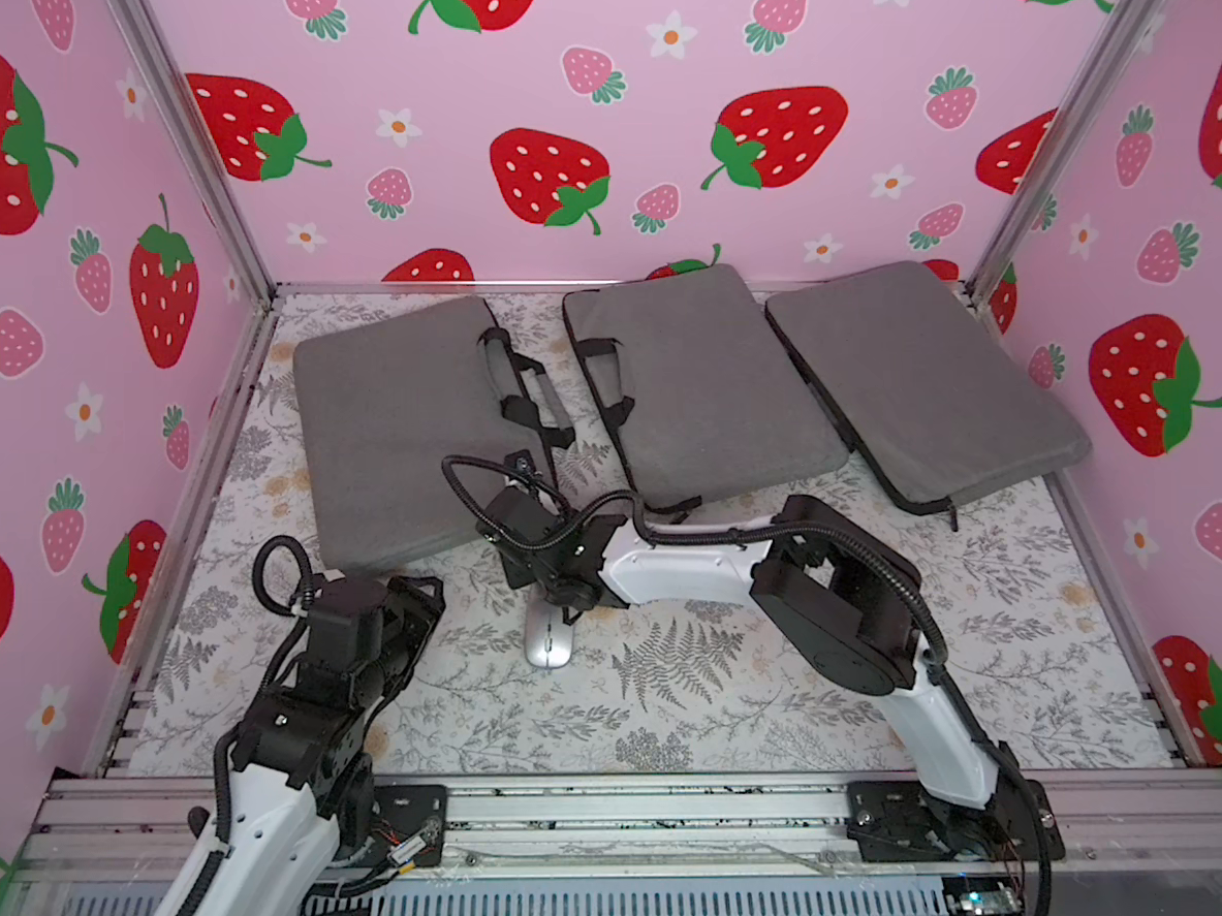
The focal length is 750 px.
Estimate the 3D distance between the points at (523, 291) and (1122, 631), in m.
0.932
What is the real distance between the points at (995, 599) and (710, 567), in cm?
52.7
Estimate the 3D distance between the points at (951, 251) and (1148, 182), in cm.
31.7
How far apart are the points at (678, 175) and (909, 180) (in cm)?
34.5
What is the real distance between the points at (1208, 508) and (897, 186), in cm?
56.6
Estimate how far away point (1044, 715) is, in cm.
82.5
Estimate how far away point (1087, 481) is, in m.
1.015
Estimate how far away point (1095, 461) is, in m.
1.009
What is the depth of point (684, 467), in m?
0.968
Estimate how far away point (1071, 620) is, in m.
0.890
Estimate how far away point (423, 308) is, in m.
1.210
